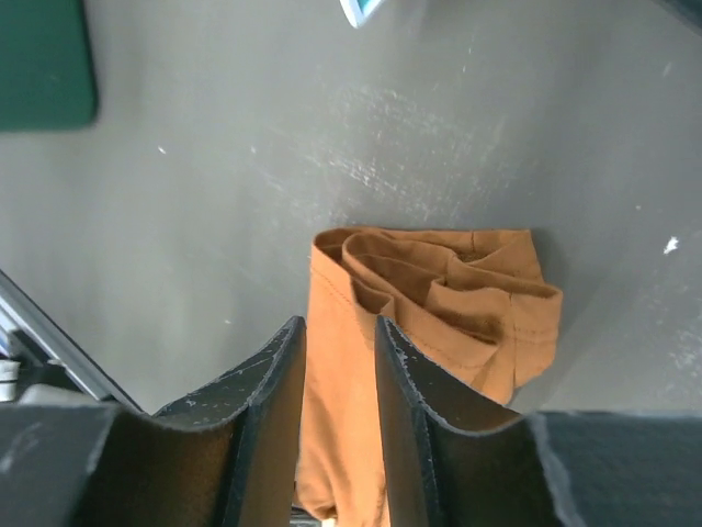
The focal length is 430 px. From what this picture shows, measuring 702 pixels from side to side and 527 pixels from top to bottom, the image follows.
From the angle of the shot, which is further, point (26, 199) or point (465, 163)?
point (26, 199)

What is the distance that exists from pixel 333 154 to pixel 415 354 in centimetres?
13.2

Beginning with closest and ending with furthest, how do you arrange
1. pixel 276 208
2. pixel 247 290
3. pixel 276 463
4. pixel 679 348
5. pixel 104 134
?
pixel 276 463 → pixel 679 348 → pixel 276 208 → pixel 247 290 → pixel 104 134

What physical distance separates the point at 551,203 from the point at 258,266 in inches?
6.39

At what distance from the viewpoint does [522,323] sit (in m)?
0.16

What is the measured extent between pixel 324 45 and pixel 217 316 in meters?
0.18

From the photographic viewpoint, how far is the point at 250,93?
0.23 metres

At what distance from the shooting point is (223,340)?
0.29 metres

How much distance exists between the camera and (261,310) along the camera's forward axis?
0.26m

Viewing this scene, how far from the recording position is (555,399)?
0.18m

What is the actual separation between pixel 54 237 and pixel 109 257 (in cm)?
8.4

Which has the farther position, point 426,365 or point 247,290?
point 247,290

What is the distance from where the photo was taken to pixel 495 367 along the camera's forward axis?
169 mm

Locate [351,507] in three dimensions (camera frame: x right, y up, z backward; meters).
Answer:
(0.000, -0.136, -0.242)

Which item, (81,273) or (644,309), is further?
(81,273)

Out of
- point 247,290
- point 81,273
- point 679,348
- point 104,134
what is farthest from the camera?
point 81,273

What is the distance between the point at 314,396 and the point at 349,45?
17.4 cm

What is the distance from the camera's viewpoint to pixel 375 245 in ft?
0.66

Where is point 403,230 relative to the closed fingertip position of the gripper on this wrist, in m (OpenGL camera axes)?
(0.028, 0.038, -0.053)

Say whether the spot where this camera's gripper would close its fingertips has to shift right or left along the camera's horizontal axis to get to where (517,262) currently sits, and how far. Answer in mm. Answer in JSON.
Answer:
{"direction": "right", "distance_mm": 69}

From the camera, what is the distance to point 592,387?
175 millimetres

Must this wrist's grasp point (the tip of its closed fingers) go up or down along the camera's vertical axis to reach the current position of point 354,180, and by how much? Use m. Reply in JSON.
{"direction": "up", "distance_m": 0.062}

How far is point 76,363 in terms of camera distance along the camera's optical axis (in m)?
0.42

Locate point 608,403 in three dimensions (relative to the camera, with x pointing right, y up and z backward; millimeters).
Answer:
(105, -55, -173)

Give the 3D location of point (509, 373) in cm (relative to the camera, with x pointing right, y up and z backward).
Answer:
(6.2, -4.2, -16.8)

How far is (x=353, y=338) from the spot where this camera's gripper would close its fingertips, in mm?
55

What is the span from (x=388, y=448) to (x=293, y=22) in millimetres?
196
